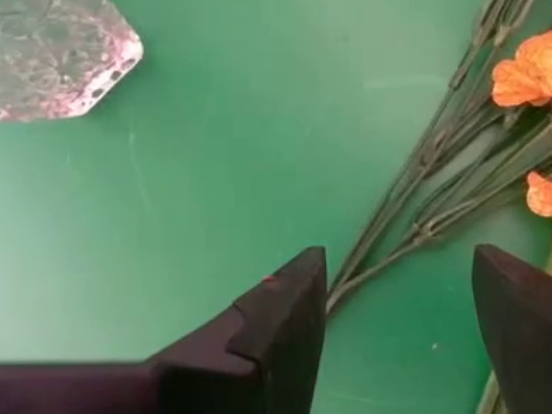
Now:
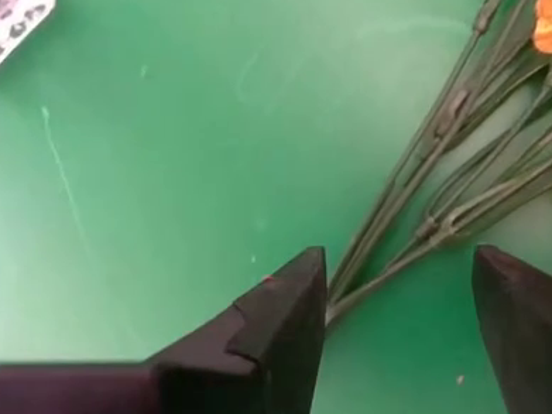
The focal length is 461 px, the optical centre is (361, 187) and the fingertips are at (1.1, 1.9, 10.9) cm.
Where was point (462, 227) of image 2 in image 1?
[437, 232]
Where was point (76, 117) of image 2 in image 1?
[153, 140]
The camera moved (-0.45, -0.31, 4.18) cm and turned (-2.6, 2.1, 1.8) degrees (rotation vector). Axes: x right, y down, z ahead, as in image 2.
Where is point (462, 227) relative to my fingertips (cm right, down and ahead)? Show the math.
In image 1: (437, 232)
Lens distortion: small
With the camera's turn undone = (437, 232) rotated by (2.6, -2.1, -1.8) degrees = (421, 209)
Parallax in x = 421 - 462 = -41 px
Pixels from centre = 421 - 361 = 60 px
Depth = (focal length * move right - pixels from centre * move ahead) / parallax = (461 * (-0.45) - 60 * 4.18) / (-41) = (-207.45 - 250.8) / (-41) = -458.25 / (-41) = 11.2 cm
Right of the camera = (x - centre x) * depth / focal length = (462 - 361) * 11.2 / 461 = 2.5 cm
Down from the camera = (y - centre y) * depth / focal length = (227 - 187) * 11.2 / 461 = 1.0 cm
Offset = (right, down, depth) - fingertips = (2.5, 1.0, 11.2) - (1.1, 1.9, 10.9) = (1.4, -0.9, 0.3) cm
Would closing now pinch that exact spot? maybe
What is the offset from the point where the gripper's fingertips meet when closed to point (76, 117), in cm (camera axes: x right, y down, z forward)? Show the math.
In image 1: (153, 140)
Lens distortion: small
With the camera's turn undone = (153, 140) rotated by (2.6, -2.1, -1.8) degrees = (129, 125)
Parallax in x = 129 - 76 = 53 px
Pixels from centre = 129 - 361 = -232 px
Depth = (focal length * move right - pixels from centre * move ahead) / parallax = (461 * (-0.45) - (-232) * 4.18) / 53 = (-207.45 - (-969.76)) / 53 = 762.31 / 53 = 14.4 cm
Right of the camera = (x - centre x) * depth / focal length = (76 - 361) * 14.4 / 461 = -8.9 cm
Down from the camera = (y - centre y) * depth / focal length = (117 - 187) * 14.4 / 461 = -2.2 cm
Offset = (right, down, depth) - fingertips = (-8.9, -2.2, 14.4) - (1.1, 1.9, 10.9) = (-10.0, -4.1, 3.5) cm
Would closing now pinch that exact spot? no
